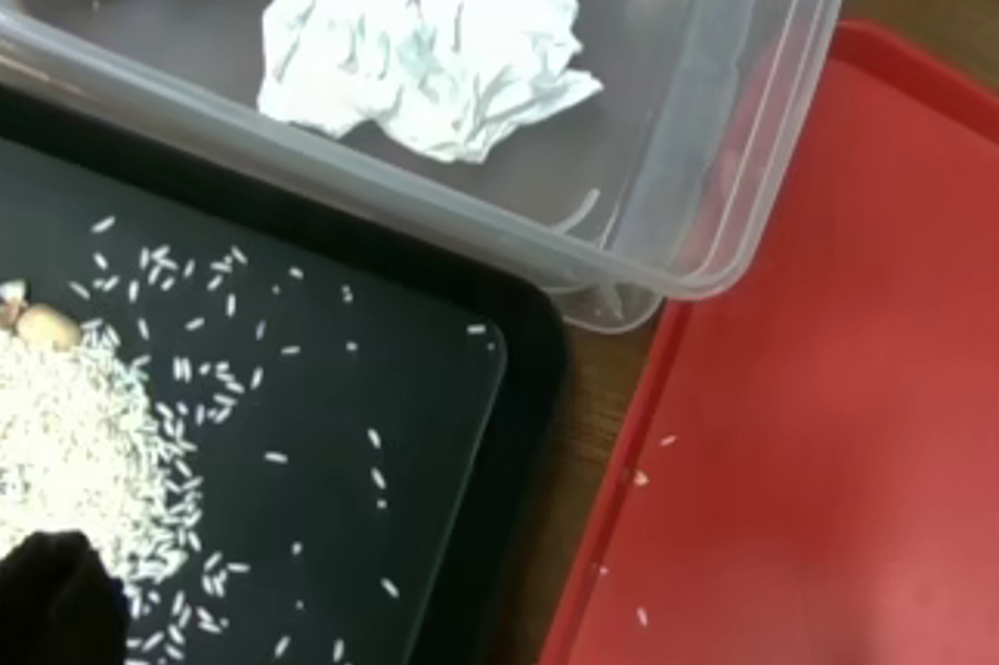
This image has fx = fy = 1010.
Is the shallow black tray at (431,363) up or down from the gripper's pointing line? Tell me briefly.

Shift down.

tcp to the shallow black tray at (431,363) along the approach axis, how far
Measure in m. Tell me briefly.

I'd say 0.221 meters.

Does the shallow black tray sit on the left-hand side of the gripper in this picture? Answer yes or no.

yes

